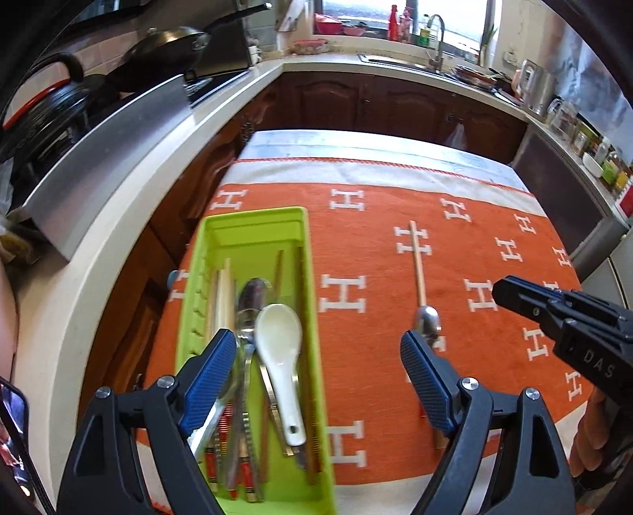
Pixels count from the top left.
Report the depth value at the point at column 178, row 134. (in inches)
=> Roughly 11.5 inches
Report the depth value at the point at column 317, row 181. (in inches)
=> Roughly 14.1 inches
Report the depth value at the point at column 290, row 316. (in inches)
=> Roughly 8.5 inches
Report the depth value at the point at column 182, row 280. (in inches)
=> Roughly 10.2 inches
